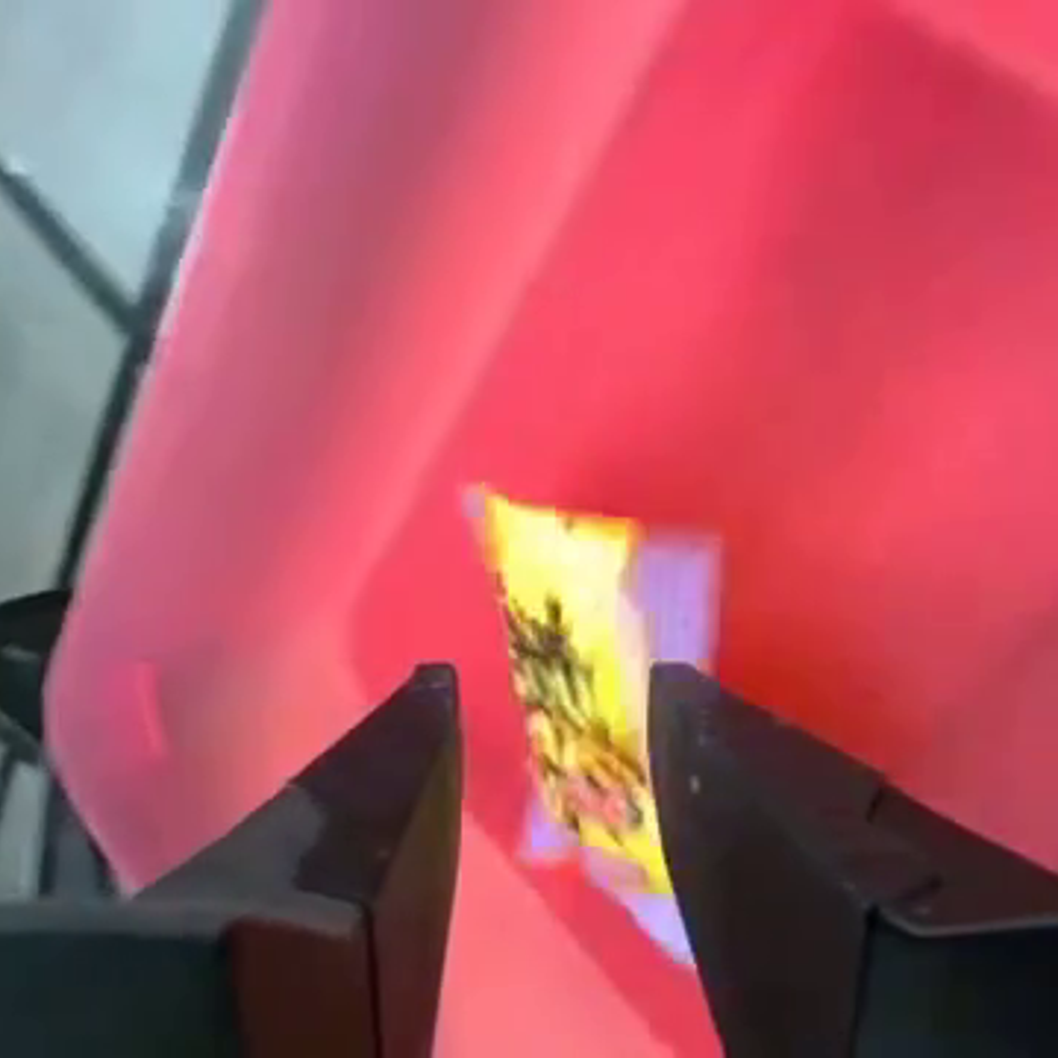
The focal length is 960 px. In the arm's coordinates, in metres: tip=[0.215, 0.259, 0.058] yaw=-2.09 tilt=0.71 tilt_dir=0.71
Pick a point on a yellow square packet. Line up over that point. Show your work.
Yellow square packet: at (586, 721)
Spot straight below the gripper: (772, 614)
Error right in the picture ≈ -0.020 m
Error up in the picture ≈ -0.016 m
Picture right, in the arm's axes = (cos(yaw), sin(yaw)) = (cos(-2.09), sin(-2.09)) = (-0.496, -0.868)
Picture up, in the arm's axes = (-sin(yaw), cos(yaw)) = (0.868, -0.496)
Move = error right × picture right + error up × picture up = -0.020 × (-0.496, -0.868) + (-0.016) × (0.868, -0.496) = (-0.004, 0.025) m
Target = tip + move = (0.215, 0.259) + (-0.004, 0.025) = (0.211, 0.284) m
Length of the move = √((-0.004)² + 0.025²) = 0.025 m
Already lined up (within 0.02 m)? 0.025 ≥ 0.02, so no
